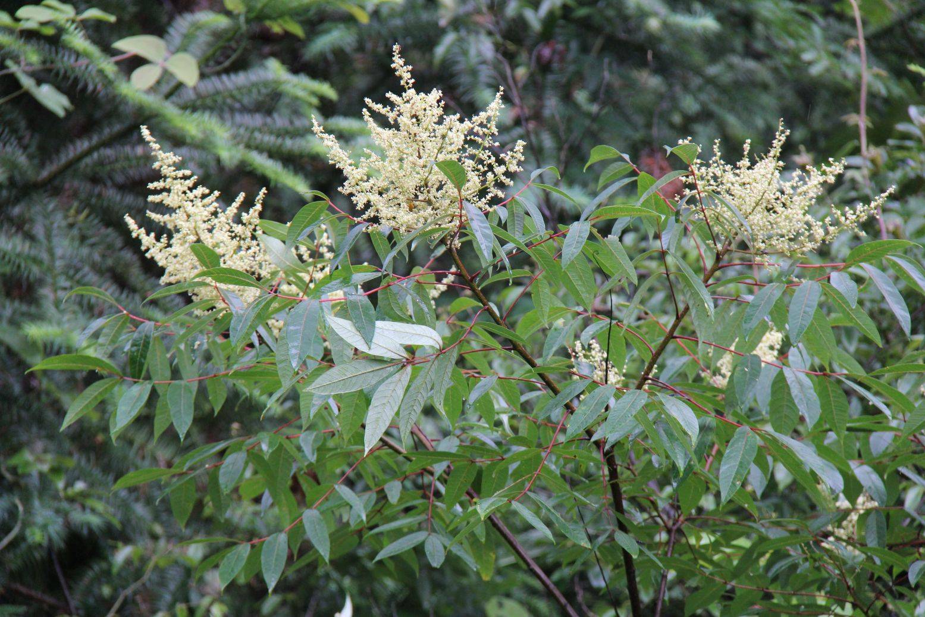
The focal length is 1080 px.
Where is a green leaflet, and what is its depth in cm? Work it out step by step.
Pixel: (351, 376)
Opposite edges: (307, 388), (396, 365)
Span in the image = √((396 − 307)² + (388 − 365)²) = 92 px
Physical span ≈ 7.9 cm
Depth = focal length × physical span ÷ span in the image = 1080 × 7.9 ÷ 92 = 92.7 cm
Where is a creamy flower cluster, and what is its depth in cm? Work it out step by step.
Pixel: (416, 154)
Opposite edges: (333, 163), (521, 149)
Span in the image = √((521 − 333)² + (163 − 149)²) = 189 px
Physical span ≈ 17.8 cm
Depth = focal length × physical span ÷ span in the image = 1080 × 17.8 ÷ 189 = 101.7 cm
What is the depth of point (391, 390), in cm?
92.4
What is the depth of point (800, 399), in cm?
106.9
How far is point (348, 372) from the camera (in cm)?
92.4
